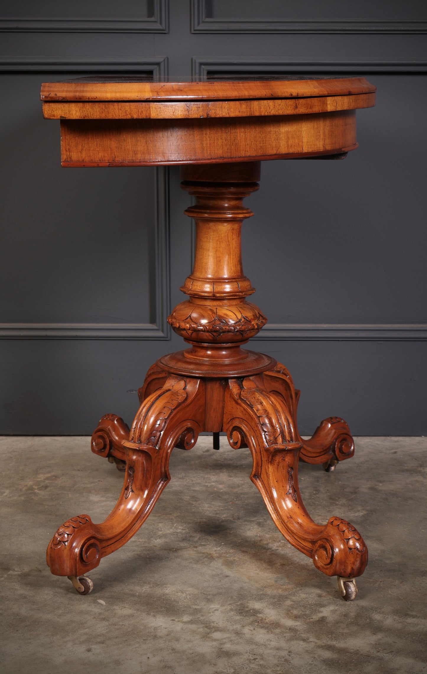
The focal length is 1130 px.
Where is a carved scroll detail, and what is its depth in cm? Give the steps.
Pixel: (259, 409)
Edge pixels: (242, 381), (280, 443)
Size in the image = sqrt((280 - 242)**2 + (443 - 381)**2) = 73 px
Real size ~ 11.1 cm
Distance from the camera = focal length * real size / size in the image = 1130 * 11.1 / 73 = 171.8 cm
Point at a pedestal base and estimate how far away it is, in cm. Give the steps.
Pixel: (244, 427)
Edge pixels: (58, 530), (351, 454)
Size in the image = sqrt((351 - 58)**2 + (530 - 454)**2) = 303 px
Real size ~ 45.8 cm
Distance from the camera = focal length * real size / size in the image = 1130 * 45.8 / 303 = 170.8 cm
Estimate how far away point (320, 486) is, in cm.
199.8
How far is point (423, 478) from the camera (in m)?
2.036
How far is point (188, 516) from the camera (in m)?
1.864
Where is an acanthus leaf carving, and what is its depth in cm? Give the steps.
Pixel: (162, 414)
Edge pixels: (139, 441), (184, 379)
Size in the image = sqrt((184 - 139)**2 + (441 - 379)**2) = 77 px
Real size ~ 11.7 cm
Distance from the camera = focal length * real size / size in the image = 1130 * 11.7 / 77 = 171.7 cm
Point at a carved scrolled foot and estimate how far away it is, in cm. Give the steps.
Pixel: (281, 478)
Edge pixels: (232, 381), (347, 578)
Size in the image = sqrt((347 - 232)**2 + (578 - 381)**2) = 228 px
Real size ~ 34.1 cm
Distance from the camera = focal length * real size / size in the image = 1130 * 34.1 / 228 = 169.0 cm
